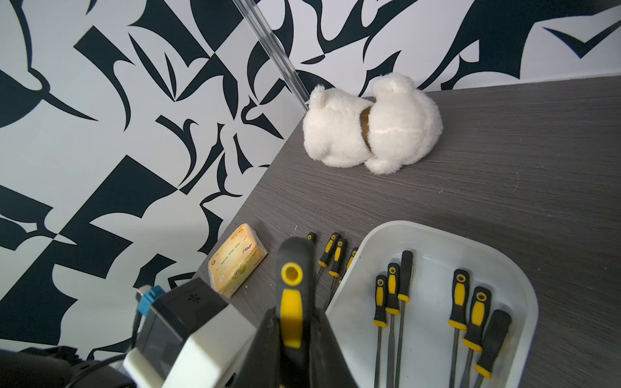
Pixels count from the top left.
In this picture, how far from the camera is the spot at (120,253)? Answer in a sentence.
In this image, the depth of the spot at (120,253) is roughly 0.554 meters.
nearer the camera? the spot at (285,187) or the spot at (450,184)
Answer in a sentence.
Weighing the spot at (285,187) against the spot at (450,184) for camera distance, the nearer is the spot at (450,184).
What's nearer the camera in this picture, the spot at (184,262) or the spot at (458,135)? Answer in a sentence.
Weighing the spot at (184,262) against the spot at (458,135) for camera distance, the nearer is the spot at (458,135).
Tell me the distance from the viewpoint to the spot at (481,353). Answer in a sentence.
The distance between the lens and the spot at (481,353) is 0.214 meters.
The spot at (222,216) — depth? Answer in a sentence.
The camera is separated from the spot at (222,216) by 0.695 meters.
